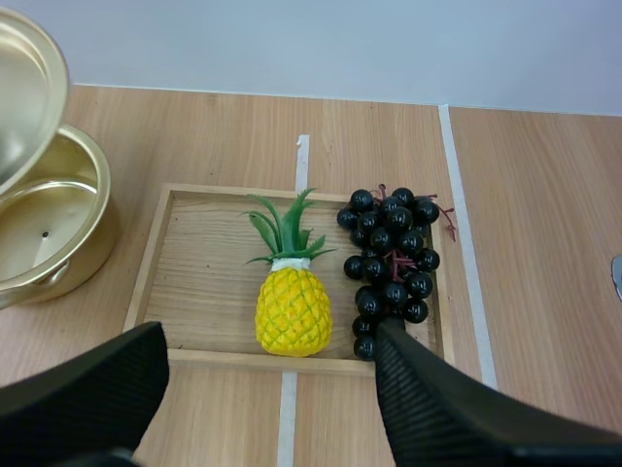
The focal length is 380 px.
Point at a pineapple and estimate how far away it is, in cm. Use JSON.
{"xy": [293, 318], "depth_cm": 26.1}
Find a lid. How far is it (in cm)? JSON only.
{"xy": [33, 68], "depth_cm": 24.0}
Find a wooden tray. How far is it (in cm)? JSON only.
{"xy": [197, 287], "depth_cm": 32.8}
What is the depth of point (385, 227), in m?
0.311
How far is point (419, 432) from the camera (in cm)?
8.1
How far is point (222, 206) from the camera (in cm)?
36.5
